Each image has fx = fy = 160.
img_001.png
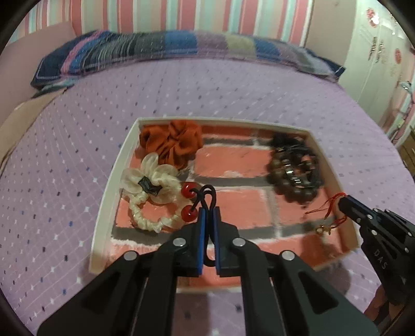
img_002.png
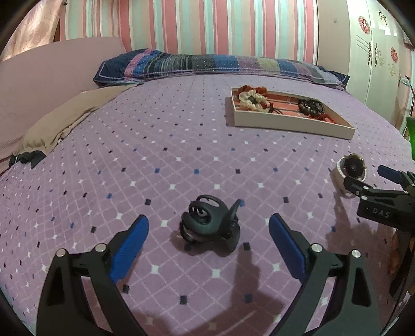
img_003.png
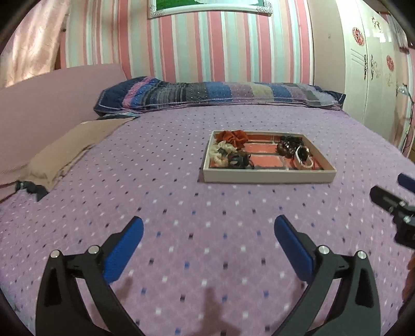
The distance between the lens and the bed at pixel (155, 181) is 36.1cm.
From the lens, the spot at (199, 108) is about 100.4cm away.
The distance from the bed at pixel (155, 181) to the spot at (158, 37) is 175.2cm.
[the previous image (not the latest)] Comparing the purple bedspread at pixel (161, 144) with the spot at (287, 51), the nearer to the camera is the purple bedspread at pixel (161, 144).
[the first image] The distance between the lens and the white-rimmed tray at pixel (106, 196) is 15.6cm.
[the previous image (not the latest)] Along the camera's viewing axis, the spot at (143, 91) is 64.4cm out.
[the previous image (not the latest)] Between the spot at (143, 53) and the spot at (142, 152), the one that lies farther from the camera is the spot at (143, 53).
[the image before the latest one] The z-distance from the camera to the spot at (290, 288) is 9.5cm.
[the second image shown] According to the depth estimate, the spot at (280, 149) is 24.6cm from the camera.
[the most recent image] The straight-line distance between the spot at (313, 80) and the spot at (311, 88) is 40.2cm.
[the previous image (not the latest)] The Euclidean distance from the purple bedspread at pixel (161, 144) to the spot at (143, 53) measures 144.4cm.
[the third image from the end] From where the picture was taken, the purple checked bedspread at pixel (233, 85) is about 42.4cm away.
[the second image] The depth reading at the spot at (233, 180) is 19.4cm.
